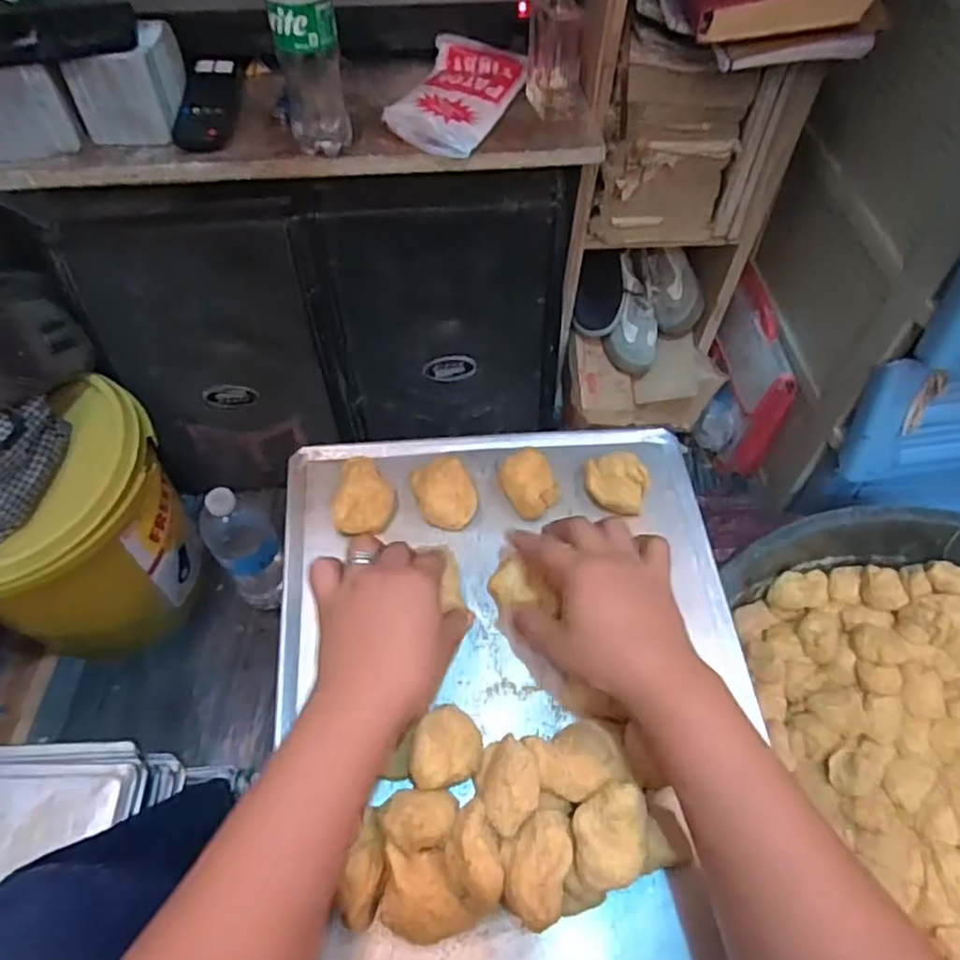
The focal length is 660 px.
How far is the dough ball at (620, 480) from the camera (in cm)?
53.1
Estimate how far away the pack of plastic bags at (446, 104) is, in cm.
66.5
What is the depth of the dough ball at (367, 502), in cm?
51.5
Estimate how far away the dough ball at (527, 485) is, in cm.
52.6
